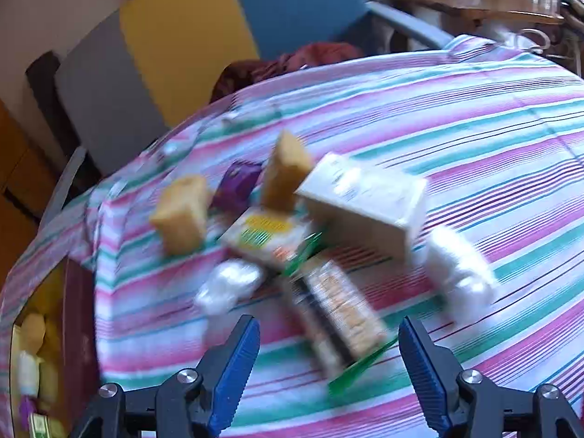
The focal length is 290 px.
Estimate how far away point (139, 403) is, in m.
0.061
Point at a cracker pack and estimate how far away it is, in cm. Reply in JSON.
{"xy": [340, 314], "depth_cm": 19.2}
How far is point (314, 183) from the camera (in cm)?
22.9
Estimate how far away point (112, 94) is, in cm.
65.5
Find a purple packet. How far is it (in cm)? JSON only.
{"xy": [237, 183], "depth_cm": 27.9}
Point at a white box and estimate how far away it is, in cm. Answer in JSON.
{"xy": [368, 207], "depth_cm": 20.6}
